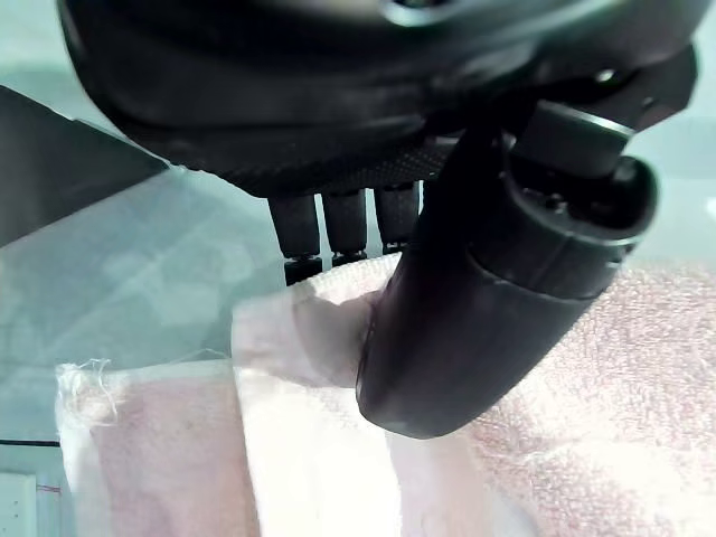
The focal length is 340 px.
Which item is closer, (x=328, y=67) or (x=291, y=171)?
(x=328, y=67)

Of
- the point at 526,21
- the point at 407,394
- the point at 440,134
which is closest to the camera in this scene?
the point at 526,21

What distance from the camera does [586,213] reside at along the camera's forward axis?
0.163 feet

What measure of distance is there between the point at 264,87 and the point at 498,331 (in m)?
0.056

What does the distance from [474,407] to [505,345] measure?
0.024 metres

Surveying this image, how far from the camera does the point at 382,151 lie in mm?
68

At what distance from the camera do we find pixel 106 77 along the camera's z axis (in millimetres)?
50

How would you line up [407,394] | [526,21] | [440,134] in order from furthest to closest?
[407,394]
[440,134]
[526,21]

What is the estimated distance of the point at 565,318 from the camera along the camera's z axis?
0.061 metres

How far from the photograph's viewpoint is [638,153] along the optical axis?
0.160 m

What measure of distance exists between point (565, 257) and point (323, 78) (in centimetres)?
4.4

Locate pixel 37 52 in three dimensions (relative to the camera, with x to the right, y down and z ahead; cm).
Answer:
(-17.5, -11.9, 17.0)

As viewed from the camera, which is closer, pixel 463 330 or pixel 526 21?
pixel 526 21

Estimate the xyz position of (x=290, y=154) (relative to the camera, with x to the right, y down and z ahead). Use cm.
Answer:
(-1.7, -2.6, 6.9)

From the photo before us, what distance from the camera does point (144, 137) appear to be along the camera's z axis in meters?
0.060

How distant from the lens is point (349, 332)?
0.355ft

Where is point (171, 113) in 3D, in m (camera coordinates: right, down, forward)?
(-0.033, -0.027, 0.055)

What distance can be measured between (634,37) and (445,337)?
0.052 m

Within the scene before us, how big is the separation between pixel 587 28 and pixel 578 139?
0.013m

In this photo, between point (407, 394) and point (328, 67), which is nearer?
point (328, 67)

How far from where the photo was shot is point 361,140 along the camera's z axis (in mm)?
63

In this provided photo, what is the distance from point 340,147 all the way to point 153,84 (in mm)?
31

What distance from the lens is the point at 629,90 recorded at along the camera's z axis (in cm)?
4.6
